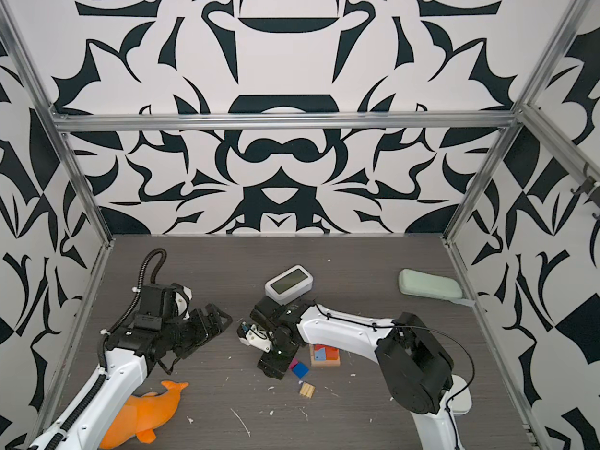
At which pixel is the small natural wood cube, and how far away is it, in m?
(306, 390), 0.883 m
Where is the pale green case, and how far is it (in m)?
(420, 282), 1.083 m
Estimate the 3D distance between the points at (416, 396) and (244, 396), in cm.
46.7
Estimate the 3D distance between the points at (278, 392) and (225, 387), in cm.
13.3
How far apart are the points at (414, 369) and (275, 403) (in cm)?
43.8
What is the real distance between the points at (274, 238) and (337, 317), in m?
0.645
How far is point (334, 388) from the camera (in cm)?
90.2
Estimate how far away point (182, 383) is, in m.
0.893
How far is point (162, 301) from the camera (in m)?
0.650
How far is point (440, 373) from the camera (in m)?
0.547
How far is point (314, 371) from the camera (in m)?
0.931
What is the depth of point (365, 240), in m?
1.260
